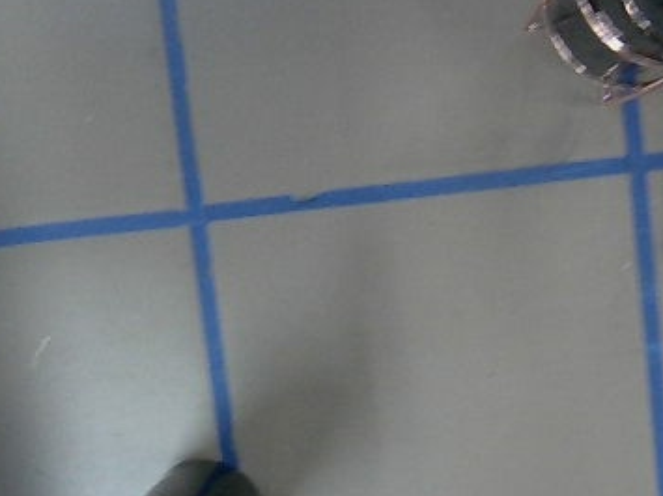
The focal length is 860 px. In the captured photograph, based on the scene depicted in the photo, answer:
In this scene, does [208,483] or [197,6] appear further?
[197,6]

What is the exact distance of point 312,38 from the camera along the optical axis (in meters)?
0.478

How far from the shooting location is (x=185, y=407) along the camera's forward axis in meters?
0.490

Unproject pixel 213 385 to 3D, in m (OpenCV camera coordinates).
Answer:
(-0.066, 0.078, 0.488)

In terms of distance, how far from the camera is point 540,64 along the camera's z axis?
1.548 ft

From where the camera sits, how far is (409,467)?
1.586 feet

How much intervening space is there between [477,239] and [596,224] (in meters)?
0.067

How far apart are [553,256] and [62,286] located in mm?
275

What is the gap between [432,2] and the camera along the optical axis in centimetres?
47.4

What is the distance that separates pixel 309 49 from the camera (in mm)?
479

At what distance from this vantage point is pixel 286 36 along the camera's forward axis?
1.572ft

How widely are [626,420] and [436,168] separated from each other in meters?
0.178

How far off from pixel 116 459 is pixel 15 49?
9.24 inches

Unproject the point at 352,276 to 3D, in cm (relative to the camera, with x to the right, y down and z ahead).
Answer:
(1.2, 1.6, 48.2)

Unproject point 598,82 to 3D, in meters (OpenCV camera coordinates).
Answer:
(0.146, -0.090, 0.470)

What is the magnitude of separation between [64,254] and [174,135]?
0.091 m

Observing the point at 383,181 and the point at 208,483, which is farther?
the point at 383,181

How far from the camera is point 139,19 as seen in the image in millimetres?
483

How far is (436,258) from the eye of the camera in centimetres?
47.9

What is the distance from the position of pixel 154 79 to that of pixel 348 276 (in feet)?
0.498
